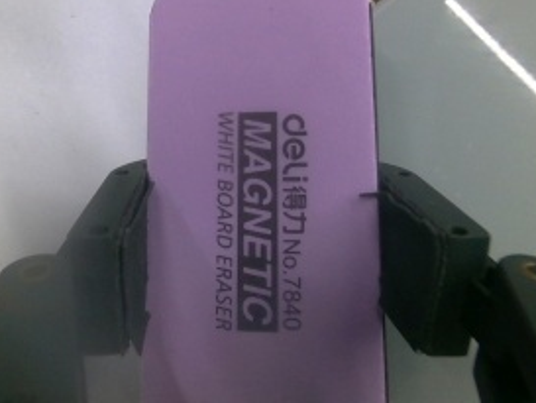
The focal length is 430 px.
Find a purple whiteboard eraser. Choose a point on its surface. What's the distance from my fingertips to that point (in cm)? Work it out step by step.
Where the fingertips would meet: pixel (253, 191), depth: about 11.2 cm
Purple whiteboard eraser: pixel (264, 337), depth: about 7.6 cm
Forward = object depth - fingertip depth = 7.6 - 11.2 = -3.6 cm
Right of the fingertips: about -0.1 cm
Down from the fingertips: about 2.4 cm
Total distance = sqrt(forward^2 + right^2 + down^2) = sqrt((-3.6)^2 + (-0.1)^2 + 2.4^2) = 4.3 cm
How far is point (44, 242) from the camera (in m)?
0.147
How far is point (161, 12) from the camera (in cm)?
8.7
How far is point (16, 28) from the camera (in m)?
0.196
